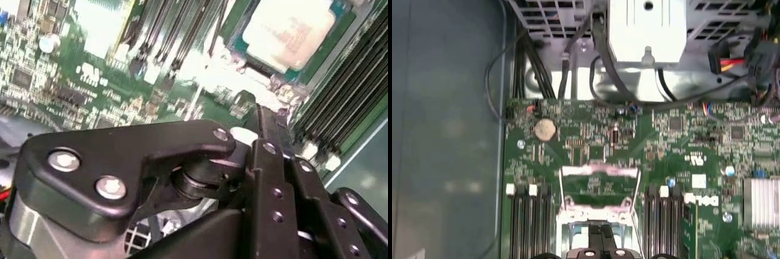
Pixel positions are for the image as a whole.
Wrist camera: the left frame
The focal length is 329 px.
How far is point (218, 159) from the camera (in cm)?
11.0
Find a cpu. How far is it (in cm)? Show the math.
Position in the image: (292, 20)
Opposite edges: (258, 4), (320, 45)
Size in pixels = sqrt((320 - 258)^2 + (45 - 4)^2) = 74 px
Real size ≈ 4.3 cm
Depth = focal length * real size / size in pixels = 329 * 4.3 / 74 = 19.1 cm
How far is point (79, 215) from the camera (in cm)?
6.5
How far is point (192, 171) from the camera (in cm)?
10.9
